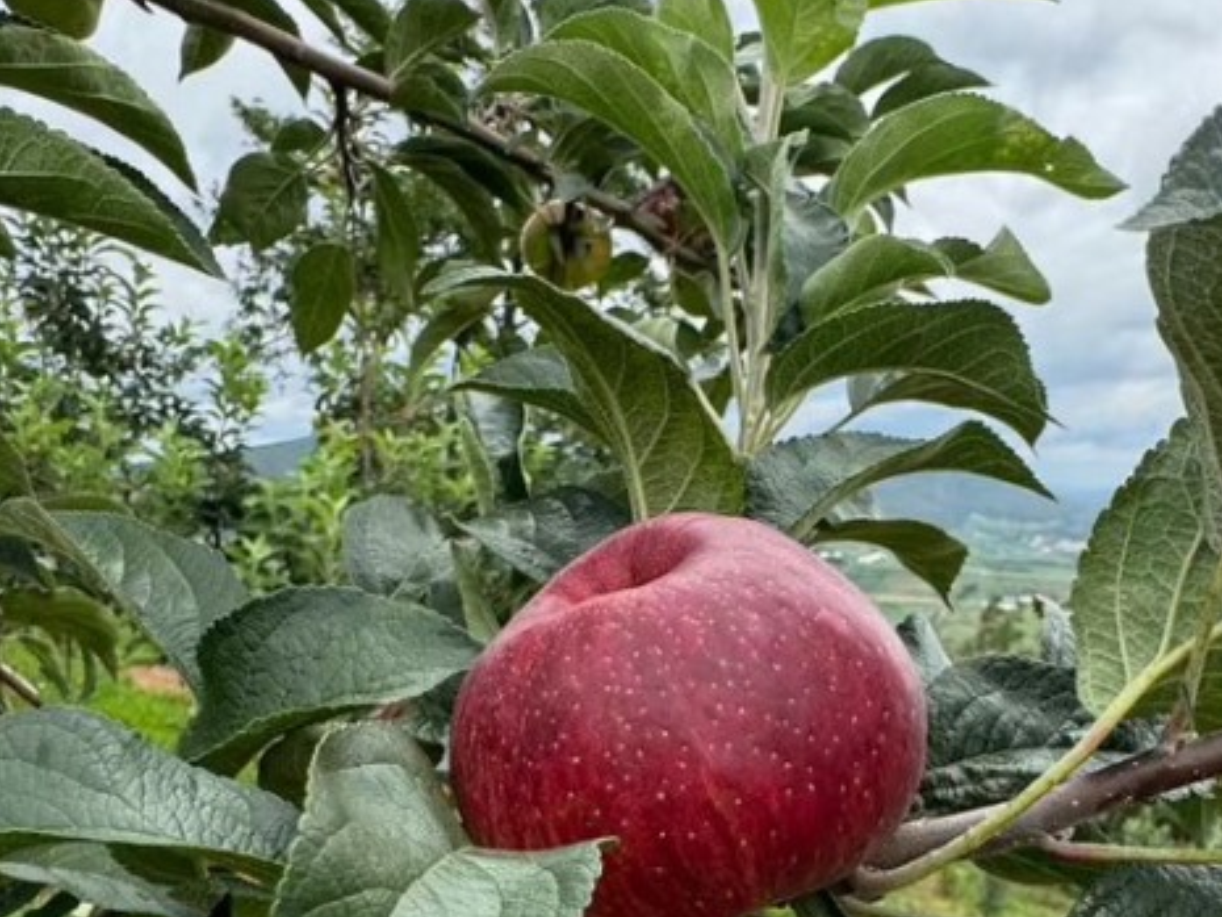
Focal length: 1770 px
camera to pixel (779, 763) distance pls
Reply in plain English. I'd estimate 11.5 in.
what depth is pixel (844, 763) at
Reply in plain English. Its depth is about 11.8 in.
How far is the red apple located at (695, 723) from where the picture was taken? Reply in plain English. Roughly 11.4 in.
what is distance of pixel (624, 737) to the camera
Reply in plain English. I'd estimate 11.3 in.
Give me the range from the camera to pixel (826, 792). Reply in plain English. I'd estimate 11.7 in.
